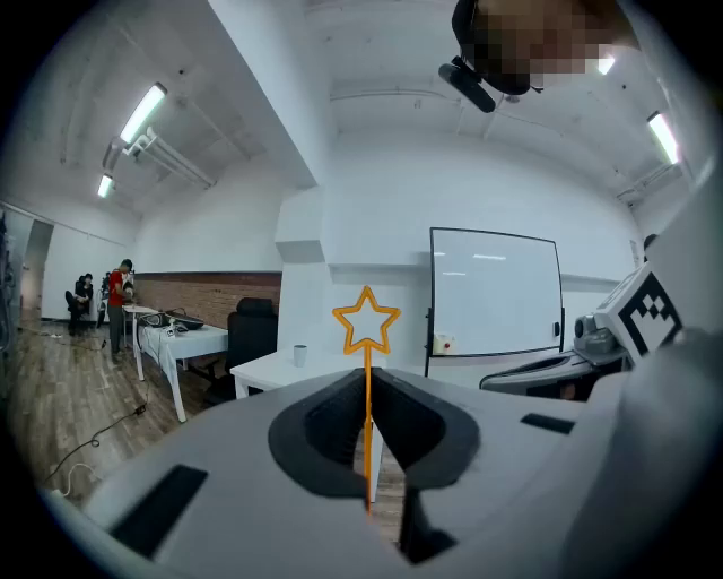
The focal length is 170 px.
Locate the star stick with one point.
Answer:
[368, 359]

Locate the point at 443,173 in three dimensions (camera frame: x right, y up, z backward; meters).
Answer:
(0.751, 1.075, -1.340)

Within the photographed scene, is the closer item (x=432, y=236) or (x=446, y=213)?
(x=432, y=236)

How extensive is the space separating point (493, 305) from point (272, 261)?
5.981ft

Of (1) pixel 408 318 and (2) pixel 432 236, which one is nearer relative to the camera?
(2) pixel 432 236

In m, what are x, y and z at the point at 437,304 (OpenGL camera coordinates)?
(0.482, -0.109, -1.049)

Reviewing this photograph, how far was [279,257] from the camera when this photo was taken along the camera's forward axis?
1459mm

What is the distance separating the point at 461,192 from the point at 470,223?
0.314 meters

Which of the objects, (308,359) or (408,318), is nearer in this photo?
(308,359)

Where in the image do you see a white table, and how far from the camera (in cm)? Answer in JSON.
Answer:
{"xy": [262, 369], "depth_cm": 77.9}

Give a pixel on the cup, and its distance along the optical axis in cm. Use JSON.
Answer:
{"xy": [301, 354], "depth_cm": 89.2}

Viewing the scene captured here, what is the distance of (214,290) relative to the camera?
1677 mm

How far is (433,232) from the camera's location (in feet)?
3.653

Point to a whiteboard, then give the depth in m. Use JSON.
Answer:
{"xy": [495, 293], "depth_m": 1.010}

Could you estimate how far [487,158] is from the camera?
1302 millimetres

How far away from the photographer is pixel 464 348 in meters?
0.990

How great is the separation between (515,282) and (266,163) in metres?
2.824

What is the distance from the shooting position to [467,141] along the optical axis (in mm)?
1357

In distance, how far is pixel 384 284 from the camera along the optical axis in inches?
56.40

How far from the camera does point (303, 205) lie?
1261mm

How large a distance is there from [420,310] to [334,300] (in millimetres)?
736
